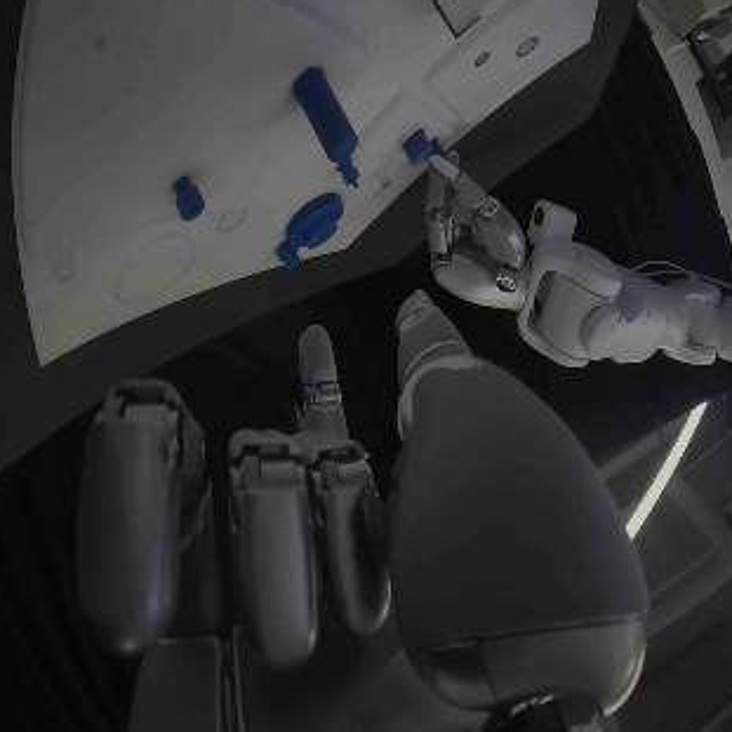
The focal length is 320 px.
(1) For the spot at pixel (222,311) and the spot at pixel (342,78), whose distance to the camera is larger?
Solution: The spot at pixel (222,311)
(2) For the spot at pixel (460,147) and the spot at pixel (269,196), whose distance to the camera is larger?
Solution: The spot at pixel (460,147)
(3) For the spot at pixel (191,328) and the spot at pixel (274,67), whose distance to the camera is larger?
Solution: The spot at pixel (191,328)
